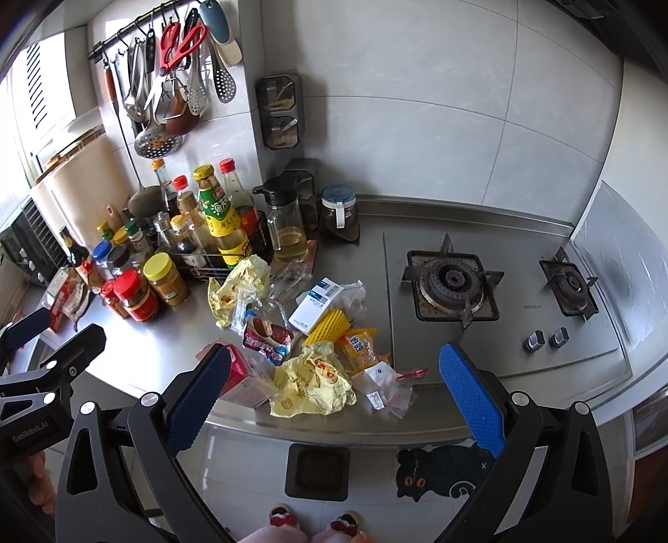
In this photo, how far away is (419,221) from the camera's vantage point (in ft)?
2.290

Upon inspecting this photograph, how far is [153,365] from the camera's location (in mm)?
416

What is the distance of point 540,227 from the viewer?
664 mm

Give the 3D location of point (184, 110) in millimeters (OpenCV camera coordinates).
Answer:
(-286, -315, 359)

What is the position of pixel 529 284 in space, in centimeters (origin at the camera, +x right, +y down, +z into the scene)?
(50.4, 2.6, 52.0)

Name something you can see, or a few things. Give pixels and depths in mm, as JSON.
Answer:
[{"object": "two-burner gas hob", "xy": [452, 286], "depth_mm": 504}, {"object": "black cat-shaped floor mat", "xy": [442, 472], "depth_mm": 836}, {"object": "steel bench", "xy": [158, 368], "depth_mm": 414}]

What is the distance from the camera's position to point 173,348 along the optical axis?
1.466 ft

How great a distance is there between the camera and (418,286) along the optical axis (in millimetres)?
531

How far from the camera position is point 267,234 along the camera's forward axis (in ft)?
2.010

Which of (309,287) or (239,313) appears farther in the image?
(309,287)

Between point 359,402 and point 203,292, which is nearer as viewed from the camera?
point 359,402

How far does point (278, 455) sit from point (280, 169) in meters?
1.143

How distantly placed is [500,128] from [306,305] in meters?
0.657

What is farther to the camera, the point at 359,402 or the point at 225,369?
the point at 359,402

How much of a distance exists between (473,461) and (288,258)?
48.50 inches

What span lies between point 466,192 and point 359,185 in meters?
0.317

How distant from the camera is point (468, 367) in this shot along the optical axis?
0.086 metres

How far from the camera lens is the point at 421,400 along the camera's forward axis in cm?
37.9
